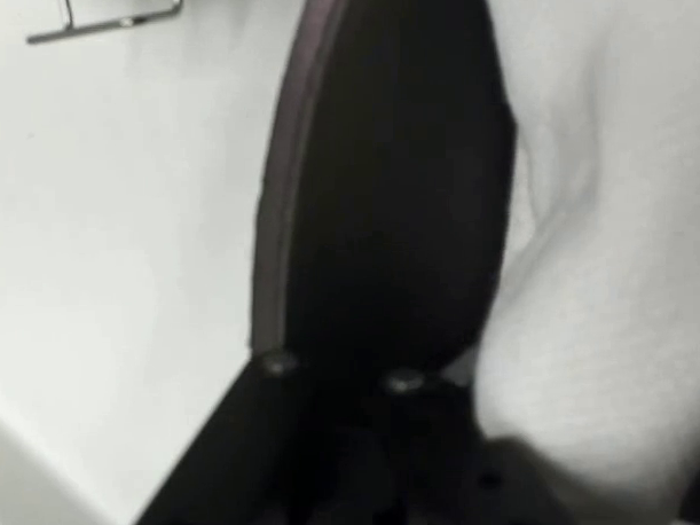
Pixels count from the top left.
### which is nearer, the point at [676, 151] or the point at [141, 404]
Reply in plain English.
In this photo, of the point at [676, 151] and the point at [141, 404], the one closer to the camera is the point at [676, 151].

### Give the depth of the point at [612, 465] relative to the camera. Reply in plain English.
From the lens, the point at [612, 465] is about 10.5 centimetres away.

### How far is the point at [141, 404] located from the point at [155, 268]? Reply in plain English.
The vector from the point at [141, 404] to the point at [155, 268] has a length of 4.2 centimetres.

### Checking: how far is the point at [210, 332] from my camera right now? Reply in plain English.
Looking through the camera, the point at [210, 332] is about 22.6 centimetres away.

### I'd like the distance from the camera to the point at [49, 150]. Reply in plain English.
The point at [49, 150] appears at a camera distance of 23.7 centimetres.

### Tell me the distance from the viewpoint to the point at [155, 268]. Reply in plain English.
Measured from the camera, the point at [155, 268] is 22.9 centimetres away.

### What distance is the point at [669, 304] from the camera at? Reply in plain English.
The depth of the point at [669, 304] is 10.1 centimetres.

